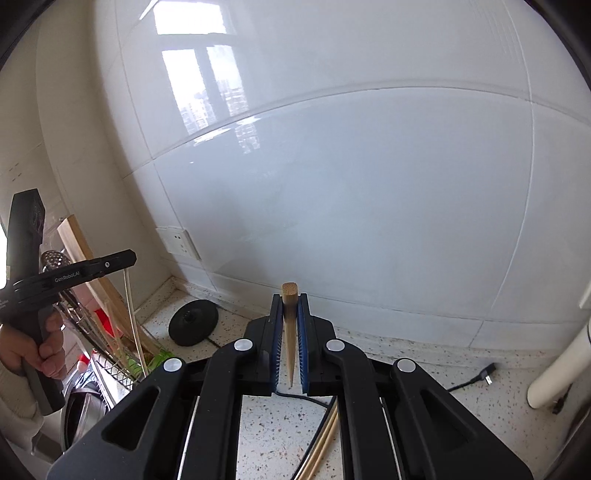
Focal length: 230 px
Operator: What is the distance between the camera and the spot at pixel x=167, y=256 in cm?
Robot: 62.0 cm
Operator: What is the distance between the camera and the spot at pixel x=486, y=249 in cm?
Robot: 19.3 cm
Operator: What is the distance between the camera and the spot at pixel x=316, y=271 in cm?
Robot: 34.2 cm
